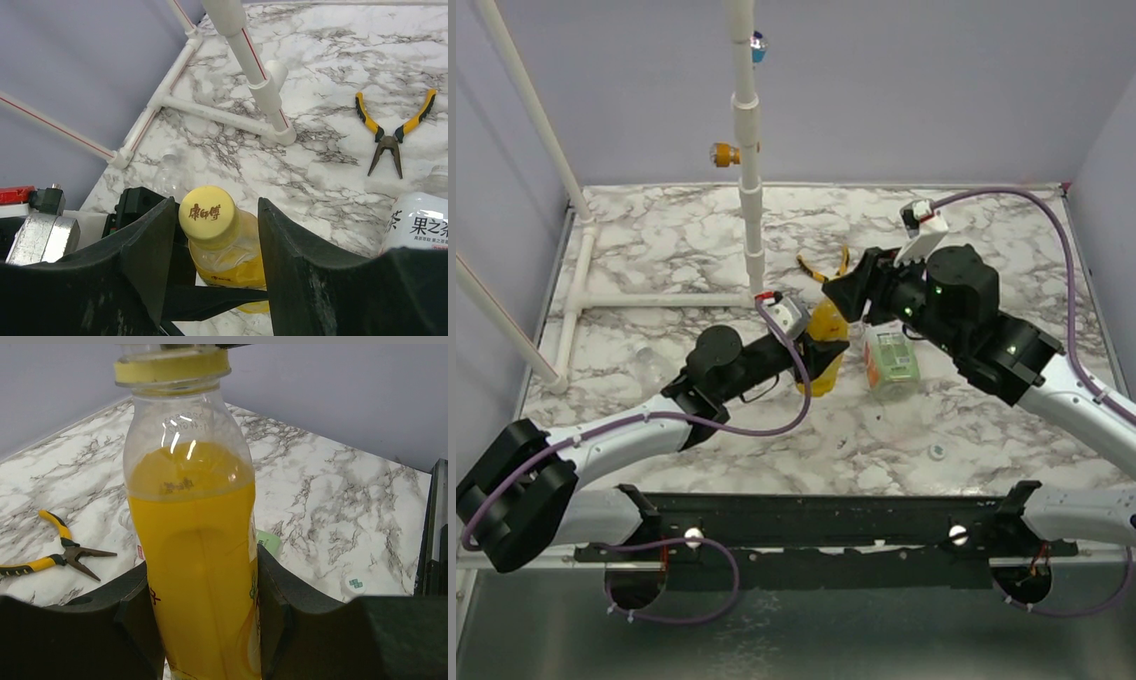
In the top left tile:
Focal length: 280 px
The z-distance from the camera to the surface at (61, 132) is 0.528 metres.
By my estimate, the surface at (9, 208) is 0.149 metres from the camera.
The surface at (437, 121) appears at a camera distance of 0.405 metres.
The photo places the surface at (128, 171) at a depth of 0.669 metres.
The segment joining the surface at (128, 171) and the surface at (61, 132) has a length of 0.180 metres.
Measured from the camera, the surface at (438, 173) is 0.339 metres away.
